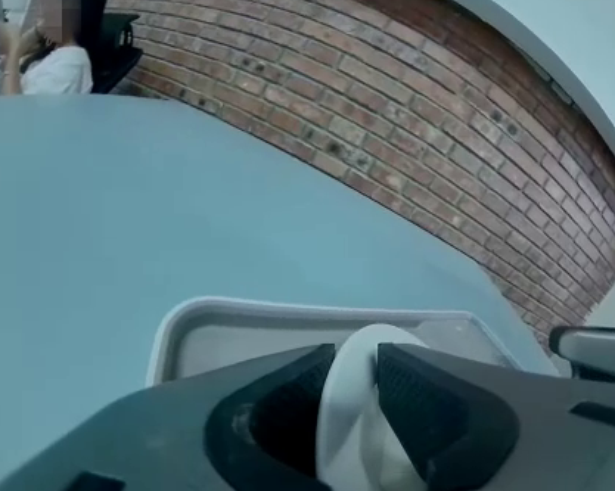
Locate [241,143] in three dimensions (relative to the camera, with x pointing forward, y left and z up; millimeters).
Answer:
(540, 175, 254)

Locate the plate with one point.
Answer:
[367,474]

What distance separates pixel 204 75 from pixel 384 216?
2.537 feet

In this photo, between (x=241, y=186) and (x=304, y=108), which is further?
(x=304, y=108)

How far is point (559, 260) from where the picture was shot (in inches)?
21.44

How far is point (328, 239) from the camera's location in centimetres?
30.2

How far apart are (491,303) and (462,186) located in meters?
0.394

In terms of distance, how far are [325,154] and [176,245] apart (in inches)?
22.61

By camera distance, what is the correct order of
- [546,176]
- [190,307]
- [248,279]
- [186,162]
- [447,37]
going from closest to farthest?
[190,307], [248,279], [186,162], [447,37], [546,176]

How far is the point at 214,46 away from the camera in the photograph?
600mm

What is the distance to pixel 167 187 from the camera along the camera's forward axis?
240 mm

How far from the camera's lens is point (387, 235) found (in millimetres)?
431

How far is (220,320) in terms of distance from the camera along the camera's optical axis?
0.121 m

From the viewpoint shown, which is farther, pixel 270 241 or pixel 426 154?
pixel 426 154

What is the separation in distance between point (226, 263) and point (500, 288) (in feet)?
3.129

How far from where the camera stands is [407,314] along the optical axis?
181mm

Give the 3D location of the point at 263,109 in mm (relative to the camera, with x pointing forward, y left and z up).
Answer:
(648, 155, 426)

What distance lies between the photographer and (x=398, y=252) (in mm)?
378
